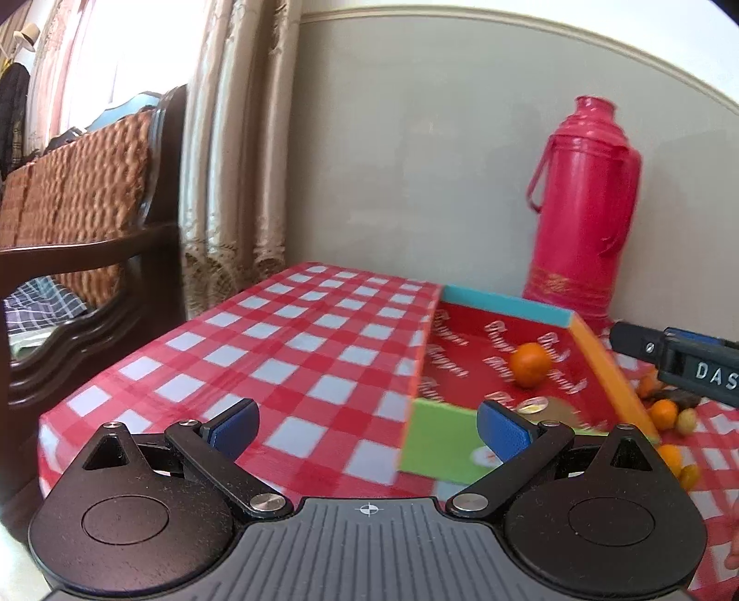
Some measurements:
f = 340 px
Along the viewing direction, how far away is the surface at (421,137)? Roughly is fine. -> From where the picture was taken, the surface at (421,137) is about 56 centimeters away.
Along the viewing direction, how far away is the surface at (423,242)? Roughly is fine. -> From where the picture was taken, the surface at (423,242) is about 62 centimeters away.
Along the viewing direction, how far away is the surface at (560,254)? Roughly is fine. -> From where the picture was taken, the surface at (560,254) is about 43 centimeters away.
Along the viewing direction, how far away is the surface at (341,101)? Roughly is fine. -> From where the picture was taken, the surface at (341,101) is about 57 centimeters away.
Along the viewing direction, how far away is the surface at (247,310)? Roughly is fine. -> From where the picture was taken, the surface at (247,310) is about 41 centimeters away.
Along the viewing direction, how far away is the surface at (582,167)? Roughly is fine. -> From where the picture was taken, the surface at (582,167) is about 37 centimeters away.
